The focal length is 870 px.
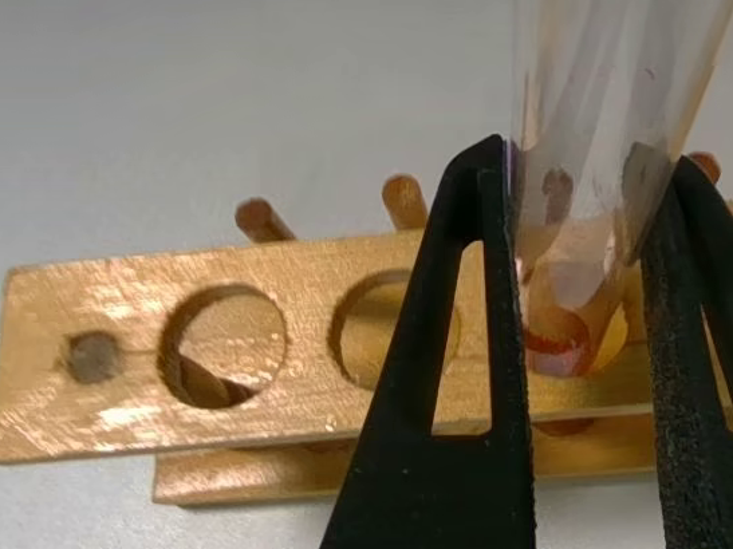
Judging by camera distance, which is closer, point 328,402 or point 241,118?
point 328,402

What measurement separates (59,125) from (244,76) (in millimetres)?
62

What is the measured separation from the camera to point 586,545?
214 mm

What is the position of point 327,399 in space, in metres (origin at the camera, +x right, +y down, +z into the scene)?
(-0.006, 0.021, 0.150)

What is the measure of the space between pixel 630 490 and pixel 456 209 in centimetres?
12.7

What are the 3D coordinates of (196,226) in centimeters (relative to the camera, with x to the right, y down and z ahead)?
(-5.0, -1.5, 27.3)

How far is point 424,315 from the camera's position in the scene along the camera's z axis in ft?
0.326

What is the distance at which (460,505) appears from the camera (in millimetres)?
77

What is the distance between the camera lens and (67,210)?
0.285 m

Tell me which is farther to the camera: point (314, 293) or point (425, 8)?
point (425, 8)

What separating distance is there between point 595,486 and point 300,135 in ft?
0.454

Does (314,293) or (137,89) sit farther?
(137,89)

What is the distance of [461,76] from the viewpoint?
271 mm

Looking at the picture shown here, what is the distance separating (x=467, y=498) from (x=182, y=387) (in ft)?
0.309

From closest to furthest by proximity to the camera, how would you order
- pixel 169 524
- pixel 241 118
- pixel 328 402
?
pixel 328 402, pixel 169 524, pixel 241 118

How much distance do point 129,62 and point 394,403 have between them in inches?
9.63

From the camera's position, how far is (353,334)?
161mm

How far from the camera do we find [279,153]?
0.276m

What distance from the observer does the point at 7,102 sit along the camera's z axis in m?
0.307

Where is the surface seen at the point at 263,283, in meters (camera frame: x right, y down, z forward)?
(-0.018, 0.001, 0.159)

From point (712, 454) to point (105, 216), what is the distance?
23.6 centimetres

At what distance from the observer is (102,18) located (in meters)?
0.312

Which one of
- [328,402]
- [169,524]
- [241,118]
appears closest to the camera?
[328,402]
